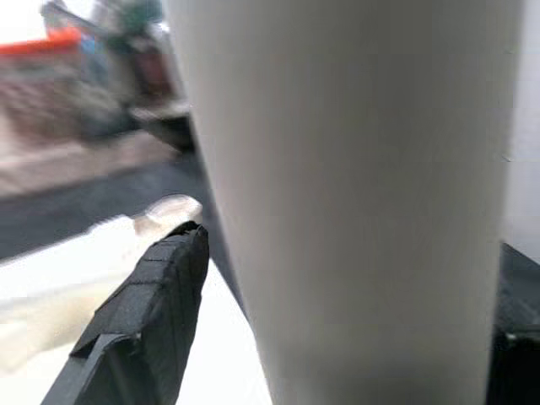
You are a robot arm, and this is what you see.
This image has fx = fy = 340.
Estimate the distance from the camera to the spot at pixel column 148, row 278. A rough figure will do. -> 70 mm.
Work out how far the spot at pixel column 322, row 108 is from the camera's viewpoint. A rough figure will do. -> 37 mm.
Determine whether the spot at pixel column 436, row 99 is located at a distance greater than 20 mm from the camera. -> Yes.
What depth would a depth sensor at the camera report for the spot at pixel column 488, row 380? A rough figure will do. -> 61 mm.
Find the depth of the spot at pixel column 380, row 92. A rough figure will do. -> 36 mm.
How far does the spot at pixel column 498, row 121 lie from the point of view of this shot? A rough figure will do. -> 40 mm.
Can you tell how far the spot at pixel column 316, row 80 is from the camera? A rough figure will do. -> 36 mm.
